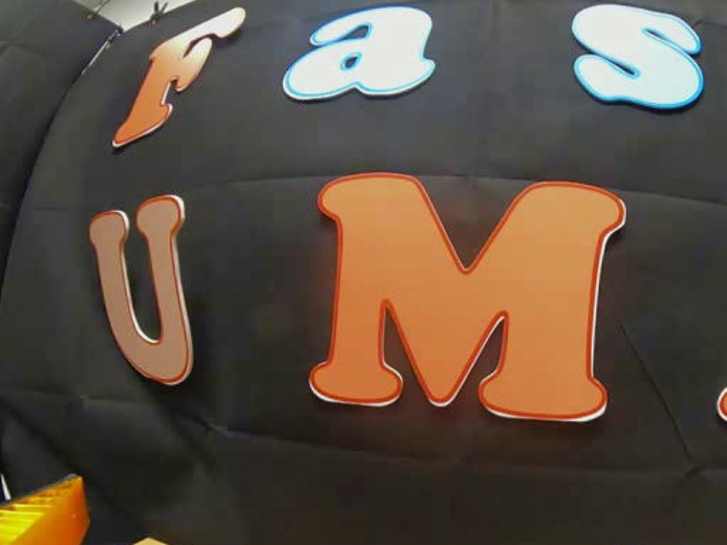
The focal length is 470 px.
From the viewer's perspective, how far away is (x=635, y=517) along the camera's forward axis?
43.1 cm

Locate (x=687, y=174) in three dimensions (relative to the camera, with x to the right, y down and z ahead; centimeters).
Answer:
(38.1, -16.1, 45.4)

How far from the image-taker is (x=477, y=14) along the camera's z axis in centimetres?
61.1

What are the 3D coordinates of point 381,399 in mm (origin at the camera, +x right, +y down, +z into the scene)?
(19, 170, 529)

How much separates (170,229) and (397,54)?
421 mm

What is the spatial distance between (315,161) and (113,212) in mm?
356

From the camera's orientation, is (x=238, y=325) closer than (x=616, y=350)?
No

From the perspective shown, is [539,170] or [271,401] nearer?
[539,170]

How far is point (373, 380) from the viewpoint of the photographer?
0.53 metres

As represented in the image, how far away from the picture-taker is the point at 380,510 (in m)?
0.55

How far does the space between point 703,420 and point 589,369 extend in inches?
6.82

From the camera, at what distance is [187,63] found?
2.452 ft

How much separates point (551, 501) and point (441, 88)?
63.8cm

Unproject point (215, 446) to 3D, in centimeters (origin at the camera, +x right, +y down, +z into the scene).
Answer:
(-23.8, 27.8, 62.7)

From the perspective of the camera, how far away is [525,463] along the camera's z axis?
47.9 centimetres

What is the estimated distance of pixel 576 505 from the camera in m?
0.46

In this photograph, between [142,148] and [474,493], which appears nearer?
[474,493]

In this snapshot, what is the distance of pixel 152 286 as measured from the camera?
636 millimetres

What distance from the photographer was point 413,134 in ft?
1.87

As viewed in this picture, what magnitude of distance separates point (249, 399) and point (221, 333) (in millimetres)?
108

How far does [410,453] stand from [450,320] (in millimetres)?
199
